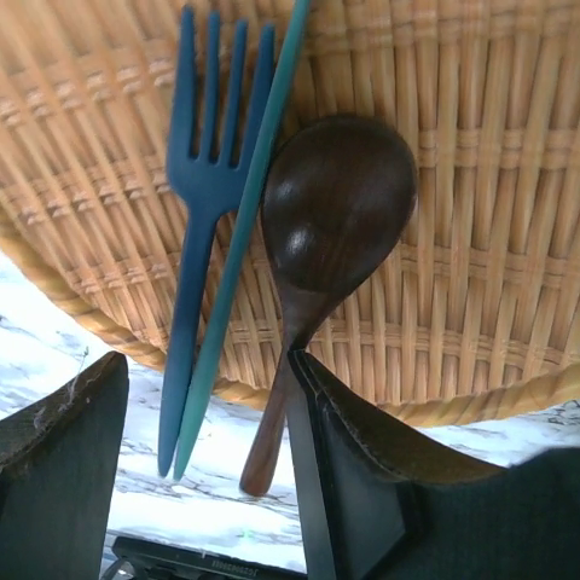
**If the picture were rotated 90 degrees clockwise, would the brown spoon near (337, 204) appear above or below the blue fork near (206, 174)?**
below

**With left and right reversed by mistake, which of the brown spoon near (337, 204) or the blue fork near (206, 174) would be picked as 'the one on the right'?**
the blue fork

